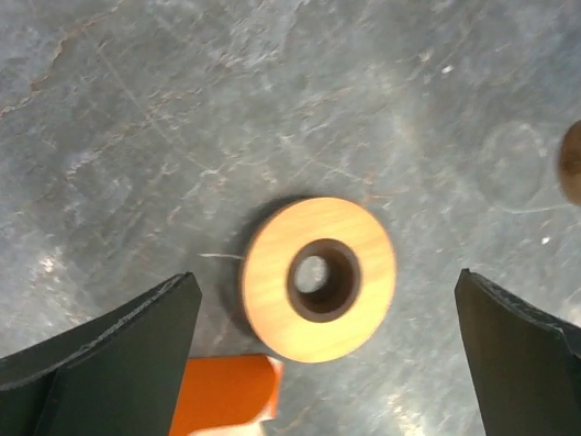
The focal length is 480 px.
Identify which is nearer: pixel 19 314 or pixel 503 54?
pixel 19 314

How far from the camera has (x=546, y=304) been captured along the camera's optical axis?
0.467 metres

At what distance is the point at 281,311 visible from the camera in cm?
32.9

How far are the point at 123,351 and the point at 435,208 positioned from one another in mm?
347

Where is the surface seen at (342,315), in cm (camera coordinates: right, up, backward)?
(3.9, -7.2, -34.8)

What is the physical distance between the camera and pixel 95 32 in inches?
11.71

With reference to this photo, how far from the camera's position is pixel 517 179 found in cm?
43.8

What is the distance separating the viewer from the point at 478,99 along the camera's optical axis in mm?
412

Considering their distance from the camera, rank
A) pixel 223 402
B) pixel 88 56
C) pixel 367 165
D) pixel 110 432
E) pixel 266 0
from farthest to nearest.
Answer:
1. pixel 367 165
2. pixel 266 0
3. pixel 88 56
4. pixel 223 402
5. pixel 110 432

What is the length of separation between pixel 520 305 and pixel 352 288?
0.250 m

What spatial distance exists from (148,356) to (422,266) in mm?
329

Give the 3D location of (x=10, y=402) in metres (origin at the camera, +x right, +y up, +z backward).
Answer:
(-0.036, -0.024, -0.064)

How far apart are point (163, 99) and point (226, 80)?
0.147ft

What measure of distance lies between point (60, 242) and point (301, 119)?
0.179 meters

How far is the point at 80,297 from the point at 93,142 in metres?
0.097

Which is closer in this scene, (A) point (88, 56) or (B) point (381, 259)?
(A) point (88, 56)

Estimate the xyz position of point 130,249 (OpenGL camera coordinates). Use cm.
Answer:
(-10.2, -2.1, -31.5)

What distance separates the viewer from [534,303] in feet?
1.510

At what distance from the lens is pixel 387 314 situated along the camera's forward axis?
39.4cm

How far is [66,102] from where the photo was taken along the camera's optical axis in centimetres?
29.5

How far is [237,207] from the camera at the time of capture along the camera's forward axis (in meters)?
0.339

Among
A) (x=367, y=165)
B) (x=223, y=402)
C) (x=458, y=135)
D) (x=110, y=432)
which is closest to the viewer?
(x=110, y=432)
